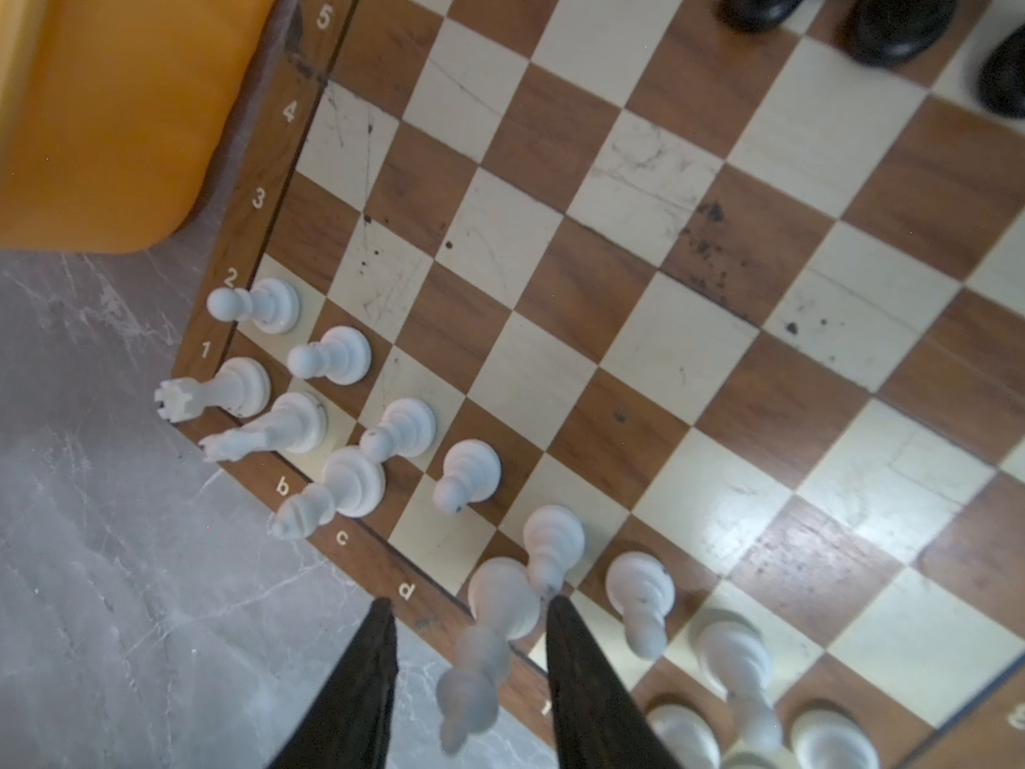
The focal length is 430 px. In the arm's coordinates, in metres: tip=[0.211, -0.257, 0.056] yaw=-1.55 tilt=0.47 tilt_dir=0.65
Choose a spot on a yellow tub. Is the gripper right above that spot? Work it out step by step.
Yellow tub: at (49, 113)
Going straight down, the gripper lands at: (490, 574)
Offset right in the picture ≈ -0.101 m
Offset up in the picture ≈ 0.108 m
Picture right, in the arm's axes = (cos(yaw), sin(yaw)) = (cos(-1.55), sin(-1.55)) = (0.021, -1.000)
Picture up, in the arm's axes = (-sin(yaw), cos(yaw)) = (1.000, 0.021)
Move = offset right × picture right + offset up × picture up = -0.101 × (0.021, -1.000) + 0.108 × (1.000, 0.021) = (0.106, 0.103) m
Target = tip + move = (0.211, -0.257) + (0.106, 0.103) = (0.317, -0.154) m
Distance to move = √(0.106² + 0.103²) = 0.148 m
Lined up (within 0.02 m)? 0.148 ≥ 0.02, so no
